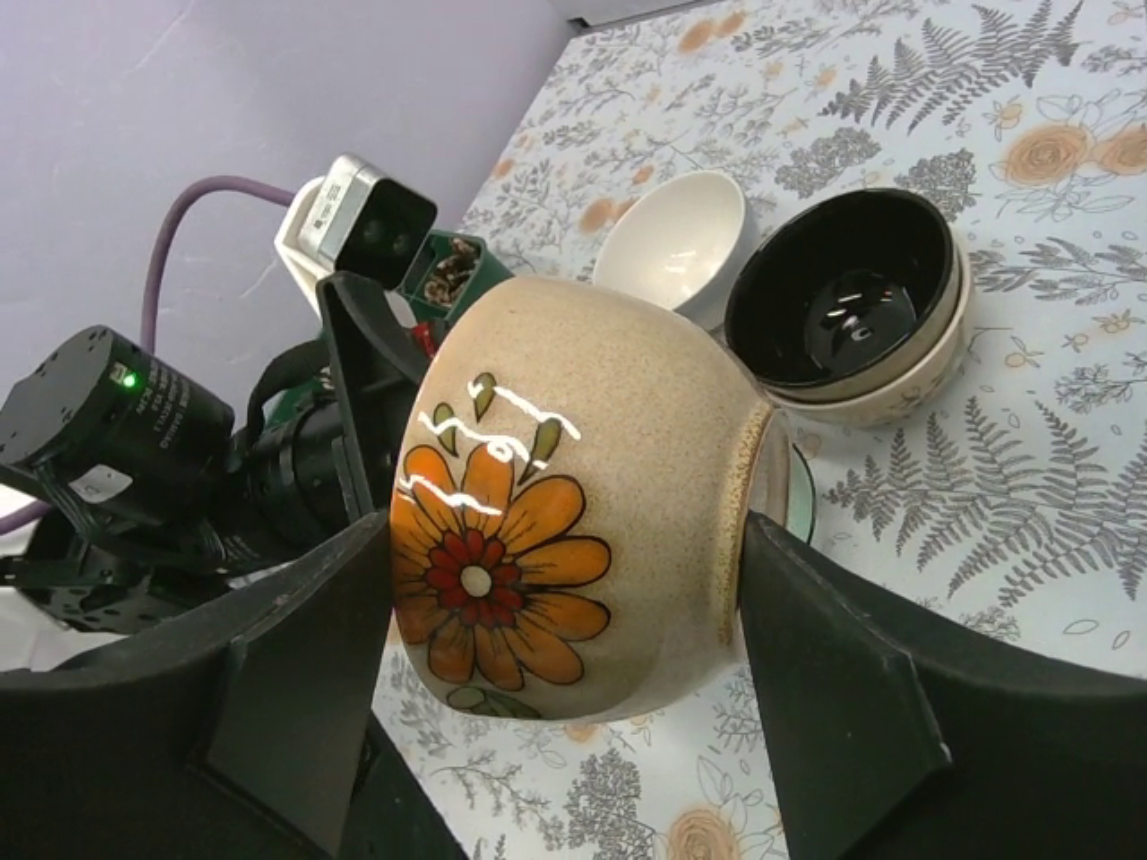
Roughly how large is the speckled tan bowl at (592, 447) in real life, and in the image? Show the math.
Physical size ≈ 8.5 cm
Edge pixels: (551, 717), (626, 296)
Apparent size = √((626 − 551)² + (717 − 296)²) = 428 px
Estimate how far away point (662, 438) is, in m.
0.126
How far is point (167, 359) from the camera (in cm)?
72.7
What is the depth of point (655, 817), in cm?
36.8
